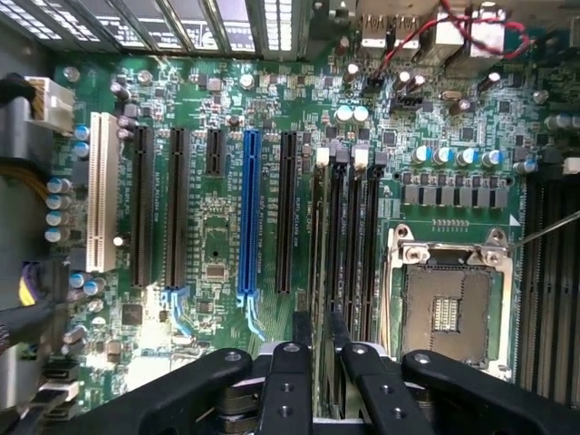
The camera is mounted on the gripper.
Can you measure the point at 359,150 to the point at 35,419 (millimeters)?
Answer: 217mm
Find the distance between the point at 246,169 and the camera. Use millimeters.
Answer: 195mm
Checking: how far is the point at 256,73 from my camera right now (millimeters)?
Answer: 203mm
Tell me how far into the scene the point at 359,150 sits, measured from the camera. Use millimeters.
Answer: 186mm
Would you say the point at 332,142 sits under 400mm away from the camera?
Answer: Yes
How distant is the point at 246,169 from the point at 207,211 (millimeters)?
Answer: 34mm
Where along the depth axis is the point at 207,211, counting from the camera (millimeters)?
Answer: 204mm
